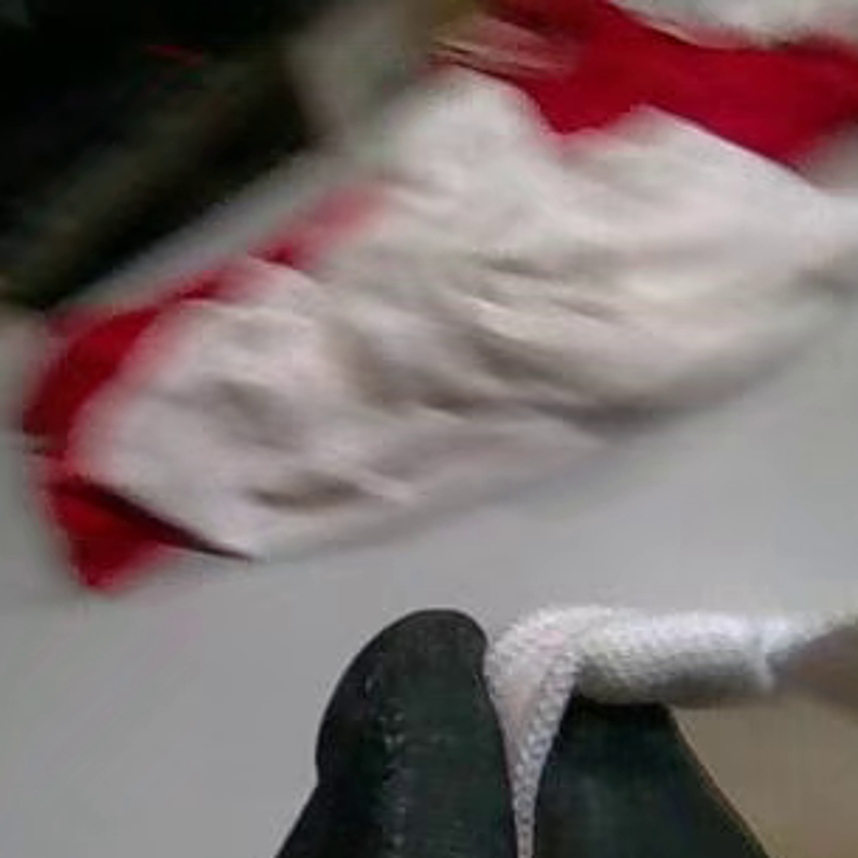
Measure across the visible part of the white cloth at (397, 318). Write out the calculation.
Actual size ≈ 30.3 cm
Edges: (91, 451), (763, 160)
Apparent size = √((763 - 91)² + (451 - 160)²) = 732 px
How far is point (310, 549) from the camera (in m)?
0.428
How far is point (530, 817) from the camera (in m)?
0.070
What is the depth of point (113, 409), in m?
0.462
